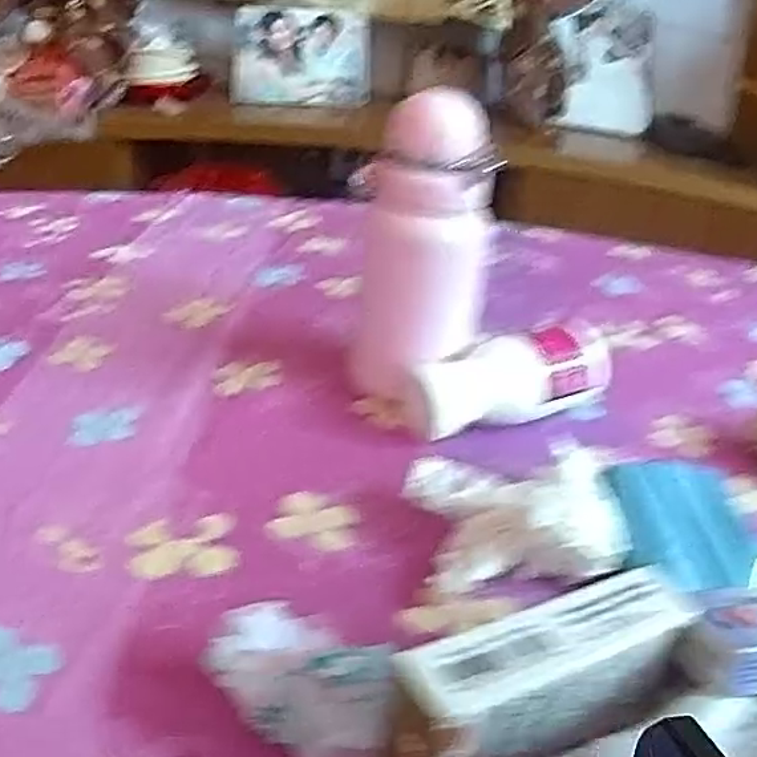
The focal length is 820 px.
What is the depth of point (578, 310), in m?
0.580
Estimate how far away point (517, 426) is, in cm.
43.5
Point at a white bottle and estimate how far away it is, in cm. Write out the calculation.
Pixel: (511, 379)
Endpoints: (497, 336), (516, 424)
Apparent size = sqrt((516 - 497)^2 + (424 - 336)^2) = 90 px
True size ≈ 4.7 cm
Distance = focal length * true size / apparent size = 820 * 4.7 / 90 = 42.8 cm
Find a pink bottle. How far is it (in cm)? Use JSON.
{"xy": [430, 182], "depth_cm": 37.8}
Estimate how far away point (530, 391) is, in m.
0.411
